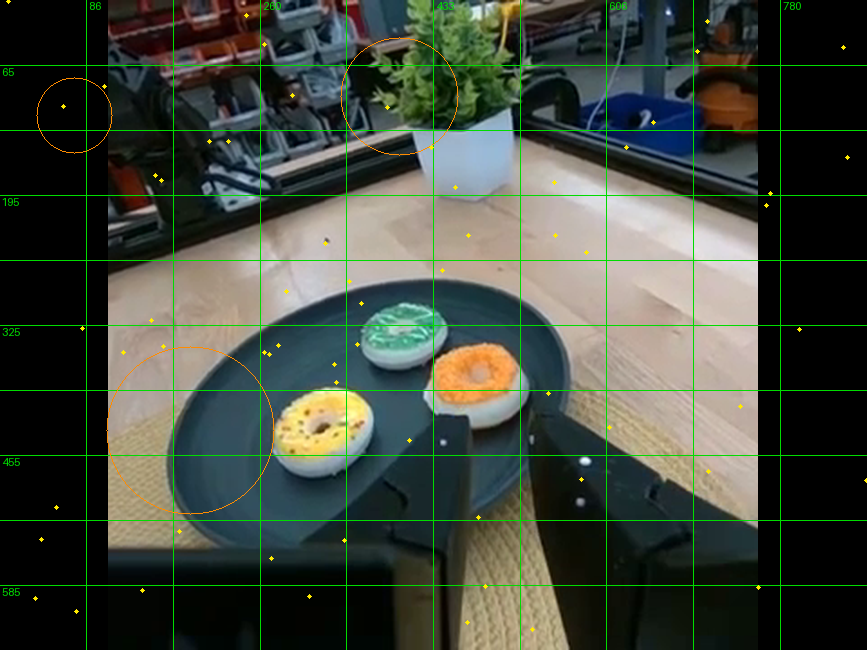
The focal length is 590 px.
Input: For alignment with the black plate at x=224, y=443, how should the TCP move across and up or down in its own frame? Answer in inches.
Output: Left 4.7 in, then down 3.9 in.
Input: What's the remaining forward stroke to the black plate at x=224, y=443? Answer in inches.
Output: Roughly 6.1 in.
